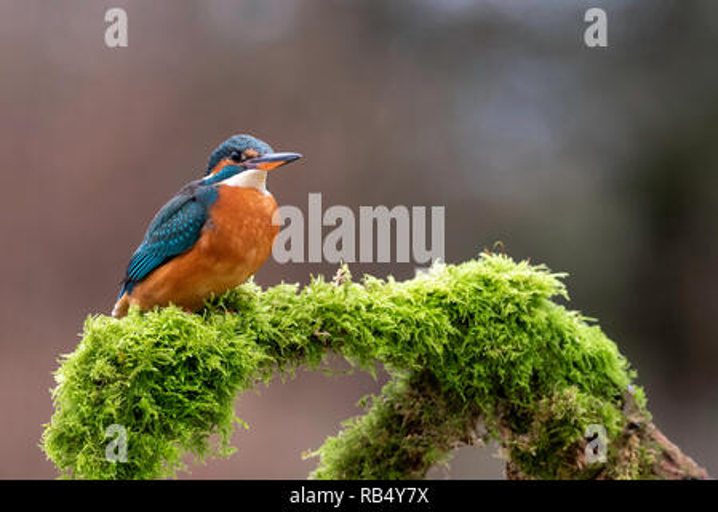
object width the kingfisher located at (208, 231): 6 cm
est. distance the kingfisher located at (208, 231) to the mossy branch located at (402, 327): 12 cm
